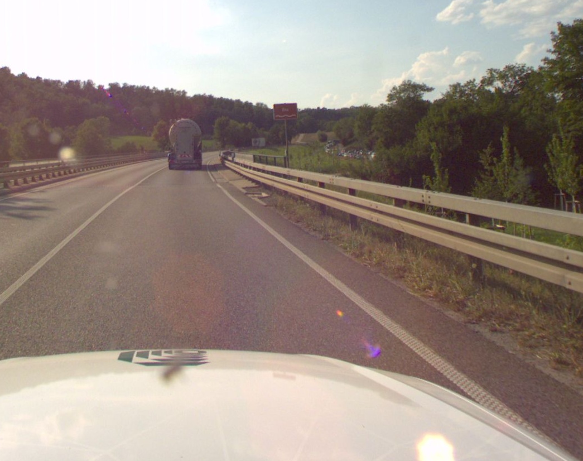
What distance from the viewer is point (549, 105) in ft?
202

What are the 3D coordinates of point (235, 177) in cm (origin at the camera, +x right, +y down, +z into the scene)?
(-290, -255, 2668)

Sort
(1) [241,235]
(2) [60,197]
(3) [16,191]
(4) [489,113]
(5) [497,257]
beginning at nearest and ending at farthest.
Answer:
1. (5) [497,257]
2. (1) [241,235]
3. (2) [60,197]
4. (3) [16,191]
5. (4) [489,113]

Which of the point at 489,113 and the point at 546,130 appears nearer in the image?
the point at 489,113

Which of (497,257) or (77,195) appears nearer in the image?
(497,257)

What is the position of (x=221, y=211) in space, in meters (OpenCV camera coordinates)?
(-1.76, -0.43, 13.02)

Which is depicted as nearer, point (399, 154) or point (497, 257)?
point (497, 257)

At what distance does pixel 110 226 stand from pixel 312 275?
5.02 metres

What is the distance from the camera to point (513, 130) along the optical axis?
162ft

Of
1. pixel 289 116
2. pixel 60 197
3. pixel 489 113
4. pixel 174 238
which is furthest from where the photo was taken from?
pixel 489 113

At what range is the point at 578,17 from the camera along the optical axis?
58279mm

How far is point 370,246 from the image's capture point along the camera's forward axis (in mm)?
8542

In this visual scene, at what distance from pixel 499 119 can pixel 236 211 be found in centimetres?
4156

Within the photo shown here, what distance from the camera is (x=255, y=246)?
28.0 feet

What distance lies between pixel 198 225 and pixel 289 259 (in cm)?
336

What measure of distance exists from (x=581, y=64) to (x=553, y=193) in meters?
12.3

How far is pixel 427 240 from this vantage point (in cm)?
767

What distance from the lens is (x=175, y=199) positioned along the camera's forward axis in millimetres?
15795

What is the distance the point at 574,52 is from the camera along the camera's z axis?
57.4 metres

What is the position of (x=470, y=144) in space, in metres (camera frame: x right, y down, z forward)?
(15.83, -8.28, 55.97)

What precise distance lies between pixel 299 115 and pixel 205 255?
1385 cm

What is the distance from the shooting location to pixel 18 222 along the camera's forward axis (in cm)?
1040

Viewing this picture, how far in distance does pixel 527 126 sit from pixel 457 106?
20.0 feet
